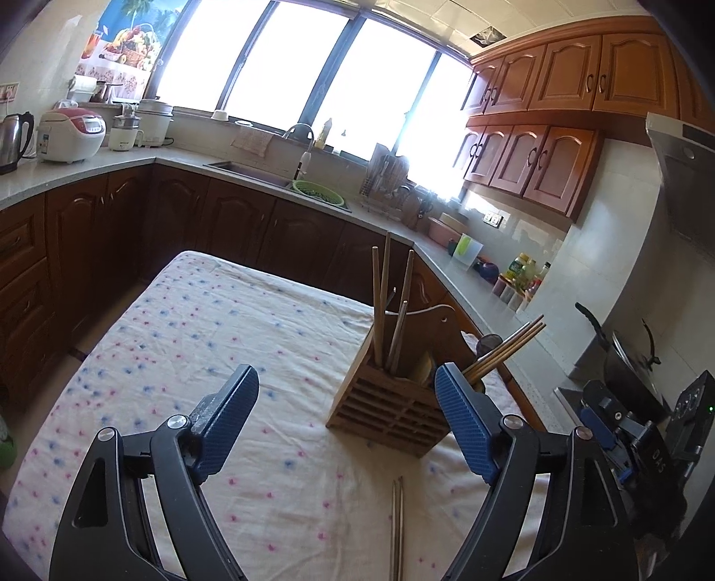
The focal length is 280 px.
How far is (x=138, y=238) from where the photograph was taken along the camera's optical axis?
1.19 meters

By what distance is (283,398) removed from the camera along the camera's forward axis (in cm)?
33.0

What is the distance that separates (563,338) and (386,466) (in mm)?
822

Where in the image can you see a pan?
(626,353)

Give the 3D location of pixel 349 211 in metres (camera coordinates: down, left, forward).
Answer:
(-0.414, -0.028, 1.347)

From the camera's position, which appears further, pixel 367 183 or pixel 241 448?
pixel 367 183

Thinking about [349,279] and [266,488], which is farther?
[349,279]

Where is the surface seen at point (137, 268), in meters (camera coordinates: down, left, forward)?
(-0.149, 1.213, 1.291)

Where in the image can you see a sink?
(249,170)

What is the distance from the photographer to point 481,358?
0.32 meters

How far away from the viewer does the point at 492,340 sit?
0.980 ft

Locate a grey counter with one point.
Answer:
(90,170)

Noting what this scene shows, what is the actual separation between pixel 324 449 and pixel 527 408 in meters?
0.50

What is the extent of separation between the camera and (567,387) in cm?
57.9

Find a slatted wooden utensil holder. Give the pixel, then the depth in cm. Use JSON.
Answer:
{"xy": [389, 414], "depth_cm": 29.4}

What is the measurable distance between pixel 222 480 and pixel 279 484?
58 mm

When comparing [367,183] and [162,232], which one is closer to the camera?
[162,232]

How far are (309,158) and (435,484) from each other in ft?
5.46

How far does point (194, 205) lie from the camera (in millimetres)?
1180

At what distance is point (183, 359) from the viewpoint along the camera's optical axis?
1.012ft

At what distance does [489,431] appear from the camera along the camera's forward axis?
0.231ft

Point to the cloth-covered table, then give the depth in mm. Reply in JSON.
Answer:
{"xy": [188, 340], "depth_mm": 338}
